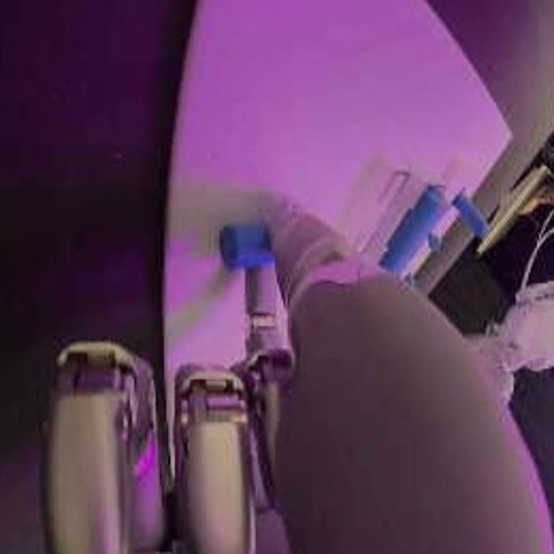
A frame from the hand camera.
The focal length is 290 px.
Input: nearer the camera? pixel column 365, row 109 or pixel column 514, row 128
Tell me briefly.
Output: It's pixel column 365, row 109.
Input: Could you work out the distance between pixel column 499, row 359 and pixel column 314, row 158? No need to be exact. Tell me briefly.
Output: Around 41 cm.
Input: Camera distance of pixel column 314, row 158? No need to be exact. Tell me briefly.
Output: It's 12 cm away.
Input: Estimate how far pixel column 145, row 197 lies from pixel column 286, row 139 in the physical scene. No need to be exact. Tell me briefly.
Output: I'd say 5 cm.
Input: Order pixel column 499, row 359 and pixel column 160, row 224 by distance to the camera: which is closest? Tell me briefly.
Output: That would be pixel column 160, row 224.
